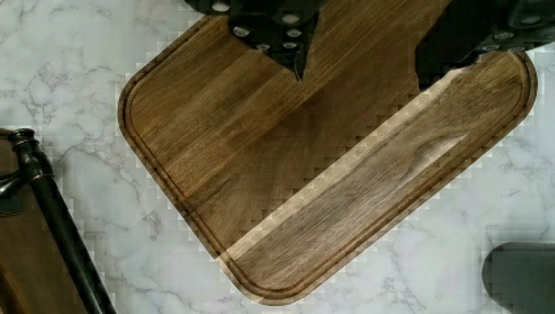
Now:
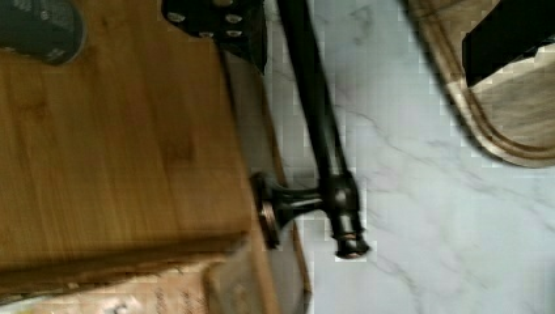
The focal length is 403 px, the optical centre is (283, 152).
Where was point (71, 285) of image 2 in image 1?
out of view
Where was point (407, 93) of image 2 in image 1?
[195, 267]
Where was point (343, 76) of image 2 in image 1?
[147, 266]
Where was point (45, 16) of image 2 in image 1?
out of view
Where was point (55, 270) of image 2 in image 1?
out of view
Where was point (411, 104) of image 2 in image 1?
[200, 274]
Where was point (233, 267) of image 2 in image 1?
out of view
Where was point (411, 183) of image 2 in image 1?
out of view
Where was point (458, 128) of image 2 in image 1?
[236, 284]
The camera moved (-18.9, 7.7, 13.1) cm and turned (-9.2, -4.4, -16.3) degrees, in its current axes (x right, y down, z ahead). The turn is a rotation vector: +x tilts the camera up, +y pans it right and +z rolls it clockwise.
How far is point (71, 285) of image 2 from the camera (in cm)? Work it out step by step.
Same point in image 1: out of view, so can't triangulate
Depth by eye ≈ 20.0 cm
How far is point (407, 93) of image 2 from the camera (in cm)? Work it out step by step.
Same point in image 1: (195, 267)
Lens distortion: small
Without the rotation = (195, 267) rotated by (9.2, 4.4, 16.3) degrees = (210, 176)
Shift in x = 210 - 407 = -197 px
Pixels from centre = 210 - 283 = -73 px
Depth = (focal length × move right - pixels from centre × move ahead) / shift = (403 × (-18.9) - (-73) × 13.1) / (-197) = (-7616.7 - (-956.3)) / (-197) = -6660.4 / (-197) = 33.8 cm
